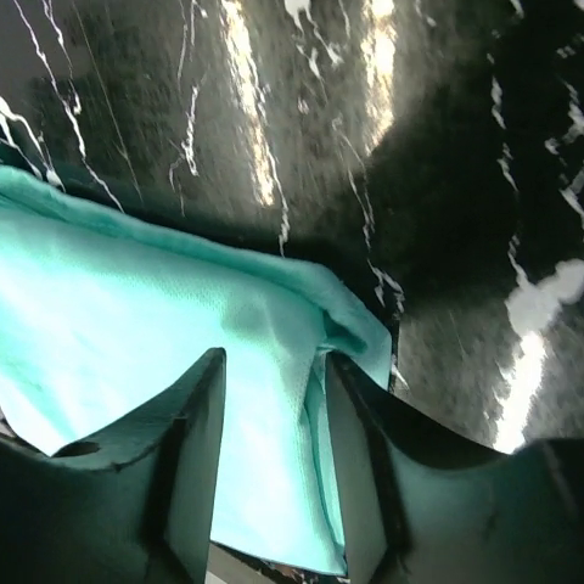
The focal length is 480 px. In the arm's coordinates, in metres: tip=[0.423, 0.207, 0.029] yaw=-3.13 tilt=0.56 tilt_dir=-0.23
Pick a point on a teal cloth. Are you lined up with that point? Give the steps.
Teal cloth: pixel (84, 304)
Spot straight below the gripper: (274, 359)
Error right in the picture ≈ -0.085 m
Error up in the picture ≈ -0.014 m (measured in the arm's xy plane; from this camera angle, the point appears above the landing spot)
Picture right, in the arm's axes = (cos(yaw), sin(yaw)) = (cos(-3.13), sin(-3.13)) = (-1.000, -0.012)
Picture up, in the arm's axes = (-sin(yaw), cos(yaw)) = (0.012, -1.000)
Move = error right × picture right + error up × picture up = -0.085 × (-1.000, -0.012) + (-0.014) × (0.012, -1.000) = (0.085, 0.015) m
Goal = tip + move = (0.423, 0.207) + (0.085, 0.015) = (0.508, 0.222) m
Distance to move = √(0.085² + 0.015²) = 0.086 m
Lined up (within 0.02 m)? 0.086 ≥ 0.02, so no
